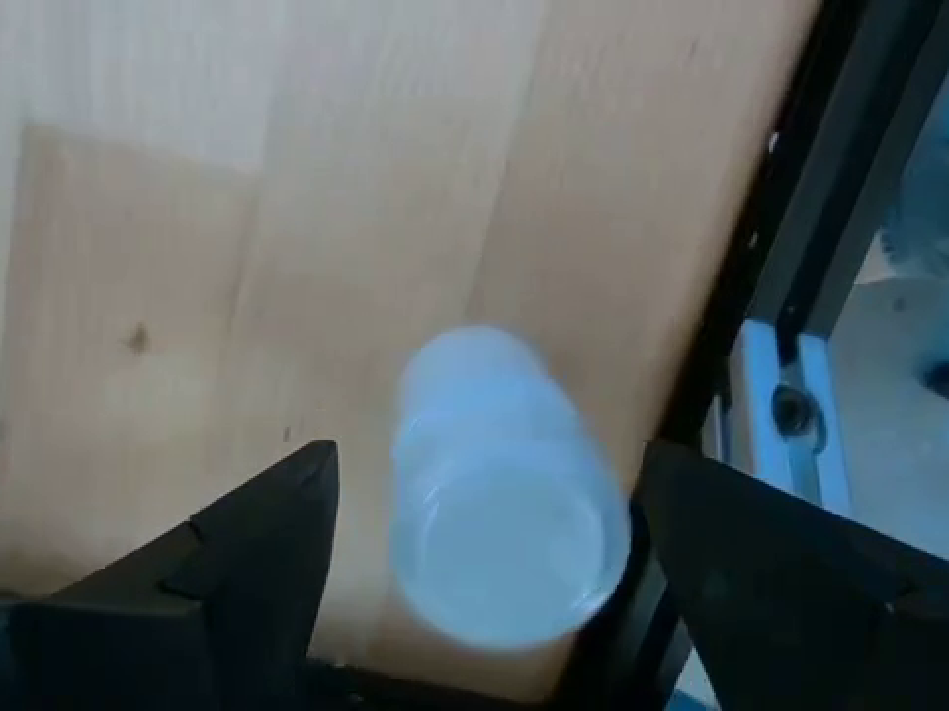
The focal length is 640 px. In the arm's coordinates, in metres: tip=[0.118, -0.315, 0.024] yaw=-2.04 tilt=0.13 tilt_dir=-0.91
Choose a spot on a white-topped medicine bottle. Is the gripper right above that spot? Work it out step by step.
White-topped medicine bottle: pixel (505, 504)
Where the gripper would land: (486, 473)
Error right in the picture: about -0.001 m
Error up in the picture: about 0.007 m (measured in the arm's xy plane; from this camera angle, the point appears below the landing spot)
Picture right, in the arm's axes = (cos(yaw), sin(yaw)) = (cos(-2.04), sin(-2.04)) = (-0.452, -0.892)
Picture up, in the arm's axes = (-sin(yaw), cos(yaw)) = (0.892, -0.452)
Move = error right * picture right + error up * picture up = -0.001 * (-0.452, -0.892) + 0.007 * (0.892, -0.452) = (0.007, -0.002) m
Target = tip + move = (0.118, -0.315) + (0.007, -0.002) = (0.125, -0.317) m
Length of the move = sqrt(0.007^2 + (-0.002)^2) = 0.007 m
Lined up (within 0.02 m)? 0.007 < 0.02, so yes
